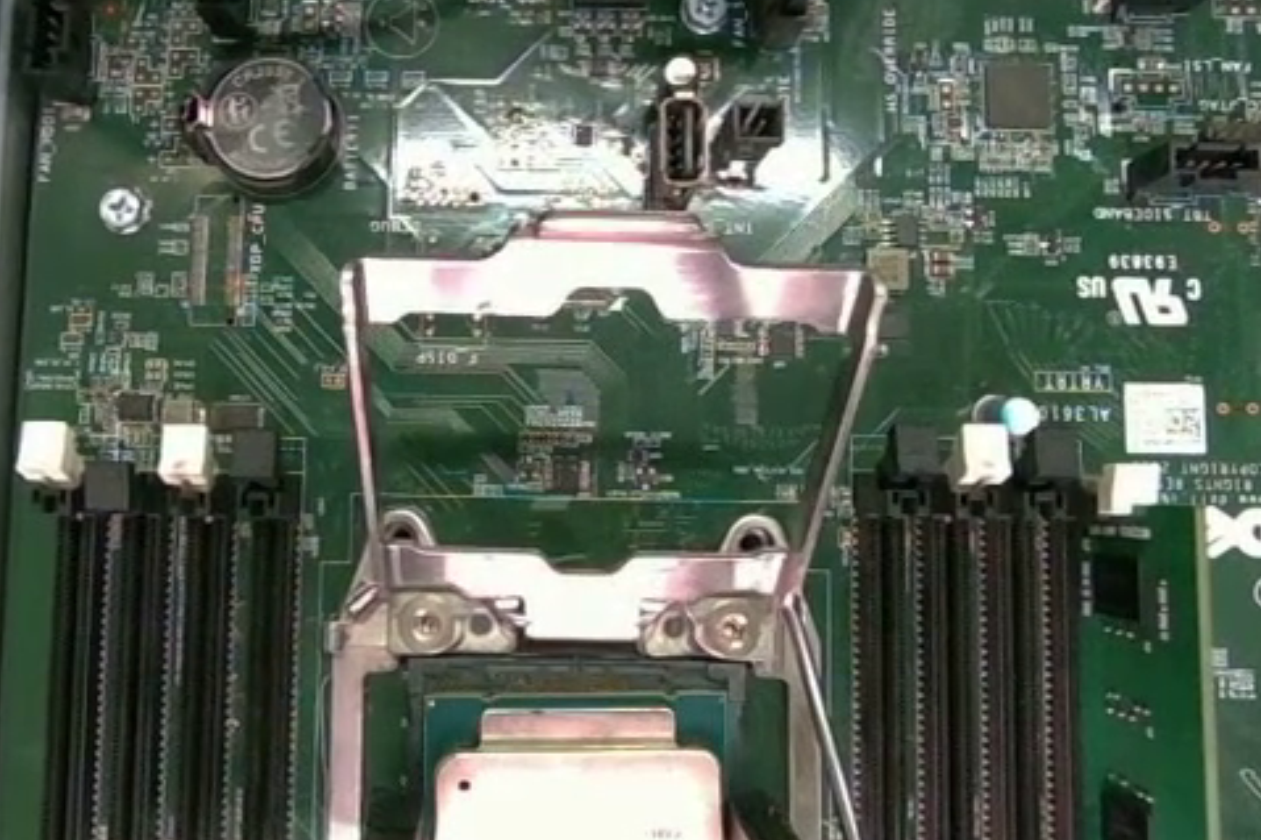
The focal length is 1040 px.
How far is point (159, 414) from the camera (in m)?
0.167
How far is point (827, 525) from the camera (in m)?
0.165
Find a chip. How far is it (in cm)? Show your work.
Location: (1020, 82)
Edge pixels: (1018, 61), (1018, 130)
Size in the image = 130 - 61 = 69 px
True size: about 1.2 cm
Distance = focal length * true size / size in the image = 1040 * 1.2 / 69 = 18.1 cm
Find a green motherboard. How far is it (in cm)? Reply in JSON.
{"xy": [972, 122], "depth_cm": 17.1}
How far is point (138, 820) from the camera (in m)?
0.159
